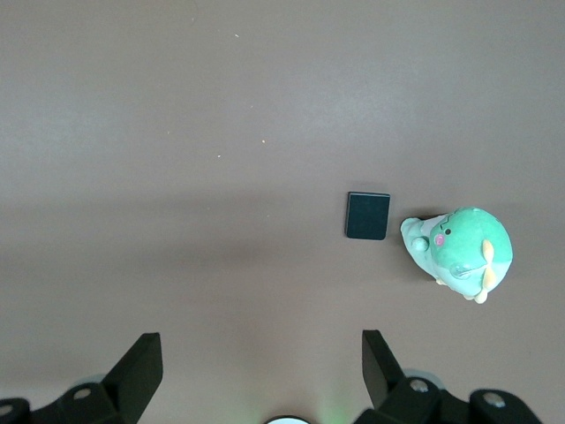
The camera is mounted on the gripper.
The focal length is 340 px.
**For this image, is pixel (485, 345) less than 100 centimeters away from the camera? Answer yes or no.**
yes

